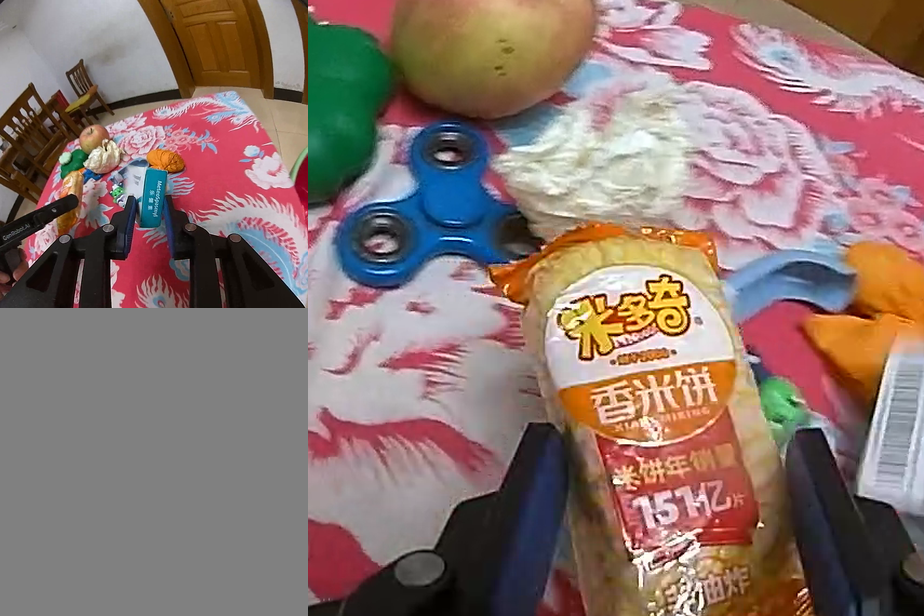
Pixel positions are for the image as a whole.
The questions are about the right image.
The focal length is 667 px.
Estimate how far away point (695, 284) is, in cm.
13.0
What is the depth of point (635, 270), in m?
0.127
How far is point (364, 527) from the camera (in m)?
0.143
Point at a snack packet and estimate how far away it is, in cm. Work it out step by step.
Position in the image: (665, 478)
Opposite edges: (575, 500), (779, 454)
Span in the image = sqrt((779 - 575)^2 + (500 - 454)^2) = 209 px
Physical span: about 3.7 cm
Depth = focal length * physical span / span in the image = 667 * 3.7 / 209 = 11.8 cm
